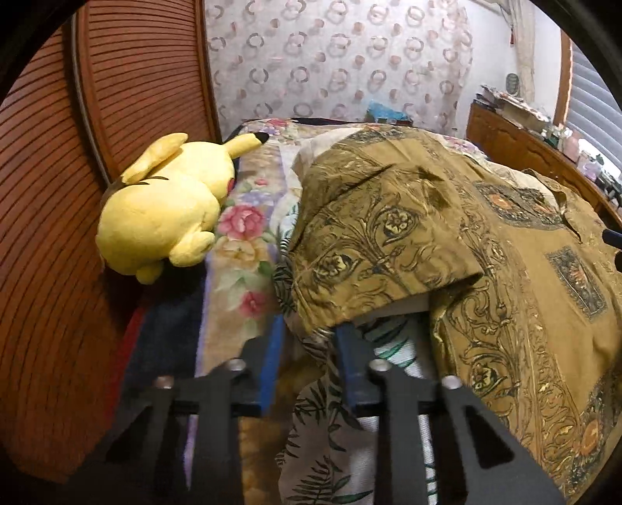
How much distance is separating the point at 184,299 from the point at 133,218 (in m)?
0.18

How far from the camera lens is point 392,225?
123mm

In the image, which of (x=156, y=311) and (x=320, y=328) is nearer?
(x=320, y=328)

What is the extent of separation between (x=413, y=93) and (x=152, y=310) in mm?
2188

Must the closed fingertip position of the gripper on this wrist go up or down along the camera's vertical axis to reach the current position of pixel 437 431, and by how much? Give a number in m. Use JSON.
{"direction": "down", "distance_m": 0.022}

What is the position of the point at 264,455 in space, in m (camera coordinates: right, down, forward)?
(-0.057, 0.262, 0.233)

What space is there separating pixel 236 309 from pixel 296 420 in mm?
223

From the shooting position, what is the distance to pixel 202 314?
0.38 m

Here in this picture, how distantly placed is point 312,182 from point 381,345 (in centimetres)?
14.8

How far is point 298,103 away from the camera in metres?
1.63

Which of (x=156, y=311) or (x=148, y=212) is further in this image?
(x=156, y=311)

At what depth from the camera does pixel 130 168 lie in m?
0.35

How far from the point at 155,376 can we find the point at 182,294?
164 millimetres

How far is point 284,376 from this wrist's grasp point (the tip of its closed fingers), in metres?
0.23

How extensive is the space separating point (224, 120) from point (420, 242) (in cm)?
209.6

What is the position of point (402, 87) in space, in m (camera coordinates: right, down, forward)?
(0.773, -1.403, 1.477)

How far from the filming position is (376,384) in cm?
7.0

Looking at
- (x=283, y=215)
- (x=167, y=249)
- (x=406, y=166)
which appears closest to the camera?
(x=406, y=166)

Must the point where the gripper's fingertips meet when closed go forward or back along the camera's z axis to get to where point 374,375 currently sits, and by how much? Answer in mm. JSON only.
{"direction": "back", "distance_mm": 58}

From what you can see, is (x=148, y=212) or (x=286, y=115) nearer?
(x=148, y=212)

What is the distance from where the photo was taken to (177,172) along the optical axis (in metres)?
0.42

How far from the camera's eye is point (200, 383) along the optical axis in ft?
0.21

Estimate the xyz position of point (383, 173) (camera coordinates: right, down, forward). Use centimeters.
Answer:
(5.0, -5.6, 14.7)

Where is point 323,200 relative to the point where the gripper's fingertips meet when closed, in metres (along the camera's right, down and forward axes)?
(0.012, -0.080, 0.053)

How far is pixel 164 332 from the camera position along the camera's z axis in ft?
1.17

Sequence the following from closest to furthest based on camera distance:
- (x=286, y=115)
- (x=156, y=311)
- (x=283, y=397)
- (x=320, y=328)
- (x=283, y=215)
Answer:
(x=320, y=328)
(x=283, y=397)
(x=156, y=311)
(x=283, y=215)
(x=286, y=115)

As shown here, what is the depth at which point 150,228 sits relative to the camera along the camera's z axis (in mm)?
307
